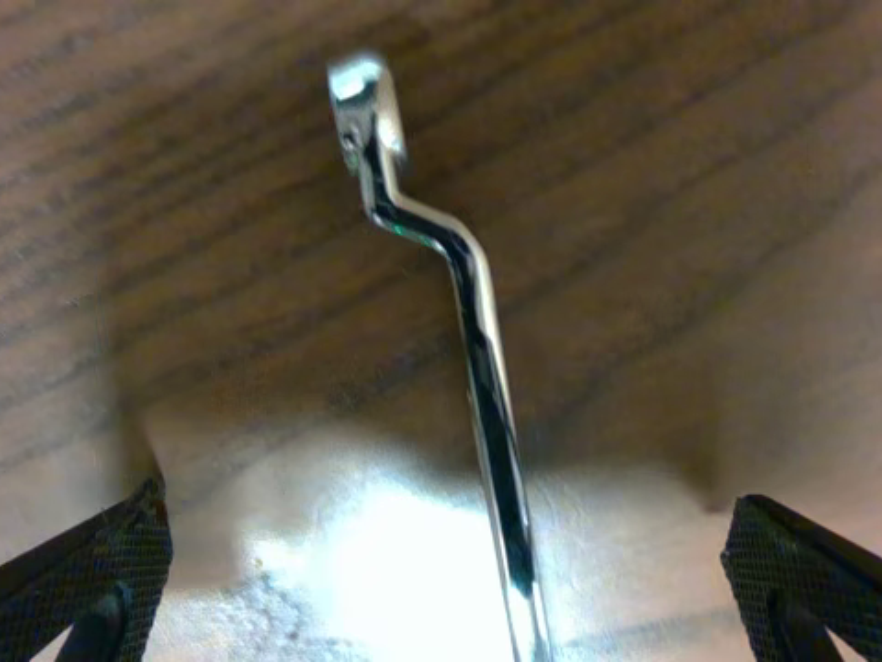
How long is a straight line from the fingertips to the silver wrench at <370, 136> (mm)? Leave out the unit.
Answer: 64
